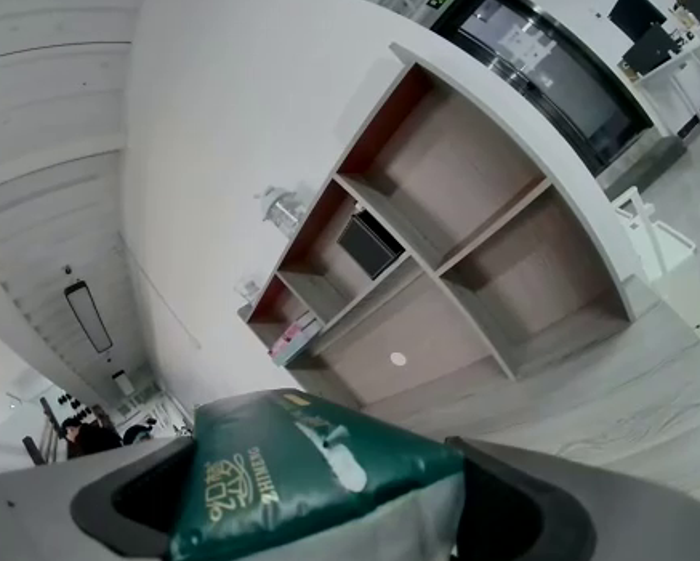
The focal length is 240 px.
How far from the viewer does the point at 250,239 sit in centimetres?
85.0

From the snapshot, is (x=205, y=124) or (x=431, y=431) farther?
(x=205, y=124)

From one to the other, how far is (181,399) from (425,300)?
4144 mm

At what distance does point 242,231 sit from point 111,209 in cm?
165.5

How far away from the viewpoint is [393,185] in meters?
0.560

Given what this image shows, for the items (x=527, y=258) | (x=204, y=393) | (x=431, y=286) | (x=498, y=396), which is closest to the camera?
(x=498, y=396)

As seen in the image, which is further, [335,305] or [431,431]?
[335,305]

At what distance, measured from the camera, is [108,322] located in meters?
2.039

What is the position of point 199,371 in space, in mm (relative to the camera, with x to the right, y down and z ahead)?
(-1336, 781, 1794)

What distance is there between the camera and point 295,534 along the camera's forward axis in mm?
43

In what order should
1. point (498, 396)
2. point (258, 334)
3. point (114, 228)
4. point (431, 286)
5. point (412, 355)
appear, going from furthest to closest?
1. point (114, 228)
2. point (258, 334)
3. point (412, 355)
4. point (431, 286)
5. point (498, 396)

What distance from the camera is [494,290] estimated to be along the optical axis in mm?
534

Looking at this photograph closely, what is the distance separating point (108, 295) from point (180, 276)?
1648 millimetres

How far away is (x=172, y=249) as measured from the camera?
1202 mm

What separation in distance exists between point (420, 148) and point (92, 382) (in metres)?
4.743

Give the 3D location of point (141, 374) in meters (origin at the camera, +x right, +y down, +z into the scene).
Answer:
(-3.918, 1.659, 3.333)

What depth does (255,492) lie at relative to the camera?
0.052 metres

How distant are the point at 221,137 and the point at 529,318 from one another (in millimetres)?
1056

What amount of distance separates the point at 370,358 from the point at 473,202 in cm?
54.1

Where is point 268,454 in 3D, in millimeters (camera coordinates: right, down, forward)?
(-28, 62, 69)

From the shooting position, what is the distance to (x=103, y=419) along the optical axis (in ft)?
7.569

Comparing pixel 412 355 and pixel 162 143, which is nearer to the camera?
pixel 412 355

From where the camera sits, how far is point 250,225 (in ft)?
2.710
